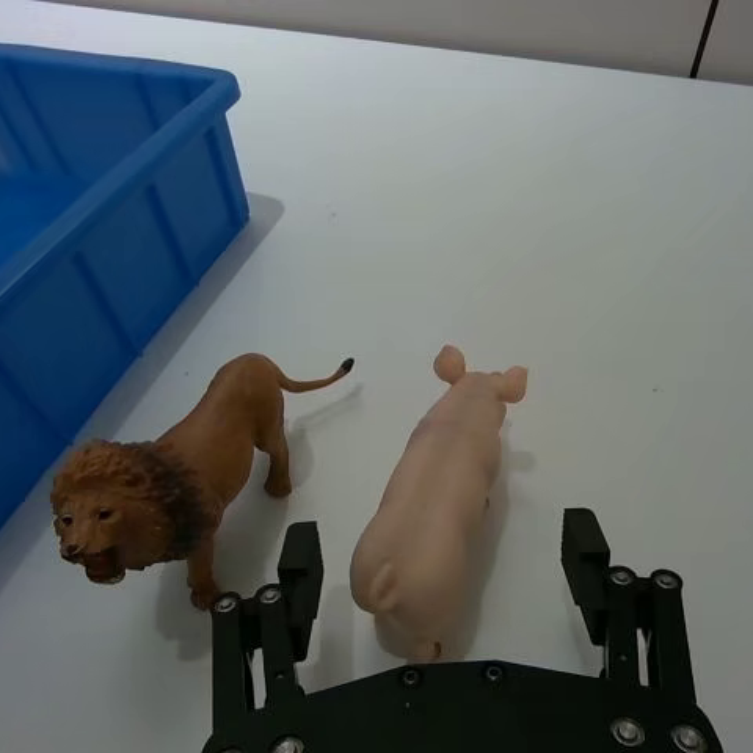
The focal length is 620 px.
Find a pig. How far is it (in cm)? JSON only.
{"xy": [411, 563], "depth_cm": 15.8}
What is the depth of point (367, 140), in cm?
37.7
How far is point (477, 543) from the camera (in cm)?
20.7
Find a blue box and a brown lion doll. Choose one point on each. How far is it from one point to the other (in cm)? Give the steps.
Blue box: pixel (87, 195), depth: about 21.9 cm
Brown lion doll: pixel (138, 505), depth: about 14.6 cm
Difference across the image: about 10.9 cm
Depth difference = 21.9 - 14.6 = 7.3 cm
Total distance = sqrt(difference across the image^2 + depth difference^2) = sqrt(10.9^2 + 7.3^2) = 13.1 cm
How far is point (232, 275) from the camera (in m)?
0.298
